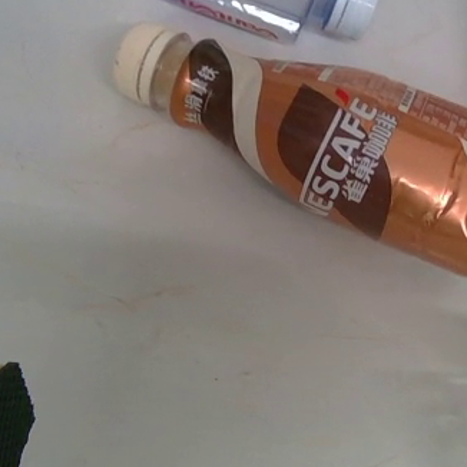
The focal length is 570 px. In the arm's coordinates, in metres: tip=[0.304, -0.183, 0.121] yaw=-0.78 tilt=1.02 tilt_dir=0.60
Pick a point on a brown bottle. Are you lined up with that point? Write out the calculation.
Brown bottle: at (335, 162)
Spot straight below the gripper: (205, 455)
Offset right in the image ~ 0.030 m
Offset up in the image ~ 0.088 m
Image right, in the arm's axes = (cos(yaw), sin(yaw)) = (cos(-0.78), sin(-0.78)) = (0.711, -0.703)
Image up, in the arm's axes = (-sin(yaw), cos(yaw)) = (0.703, 0.711)
Move = offset right * image right + offset up * image up = 0.030 * (0.711, -0.703) + 0.088 * (0.703, 0.711) = (0.083, 0.041) m
New position = tip + move = (0.304, -0.183) + (0.083, 0.041) = (0.387, -0.142) m
Distance to move = sqrt(0.083**2 + 0.041**2) = 0.093 m
Lined up (within 0.02 m)? 0.093 >= 0.02, so no
